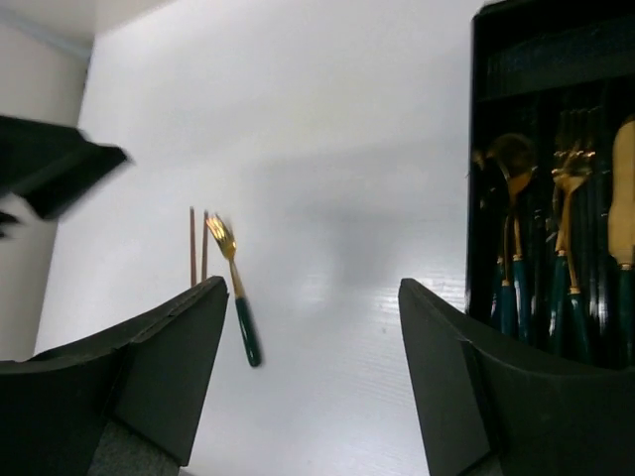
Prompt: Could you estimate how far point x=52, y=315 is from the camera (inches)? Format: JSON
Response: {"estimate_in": 27.4}

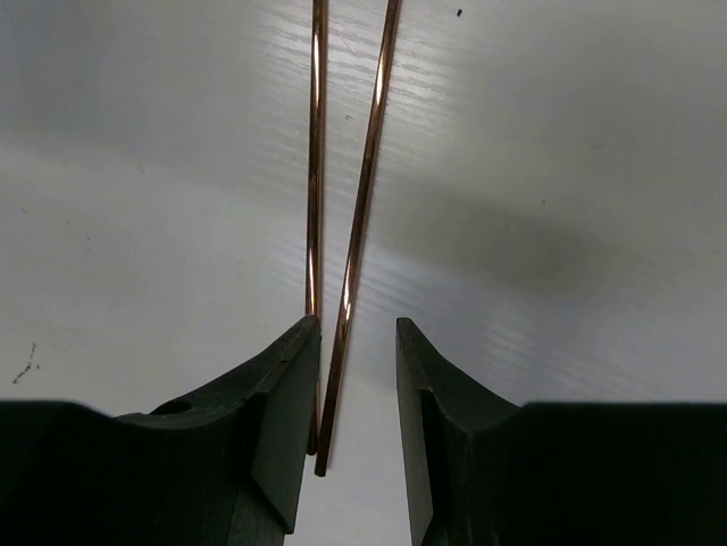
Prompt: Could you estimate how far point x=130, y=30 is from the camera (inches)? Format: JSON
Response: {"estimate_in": 6.8}

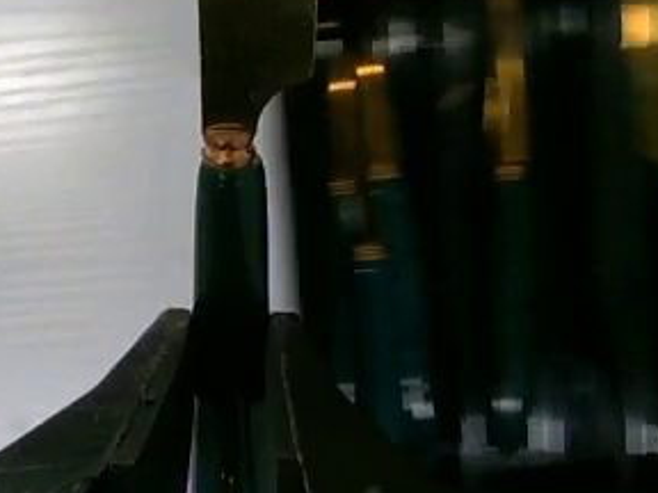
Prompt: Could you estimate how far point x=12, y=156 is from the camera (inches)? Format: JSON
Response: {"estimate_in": 9.9}

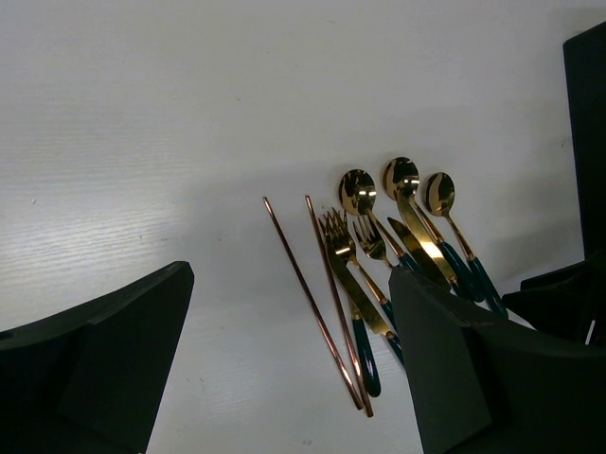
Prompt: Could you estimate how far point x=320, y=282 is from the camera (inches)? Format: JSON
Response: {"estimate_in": 14.0}

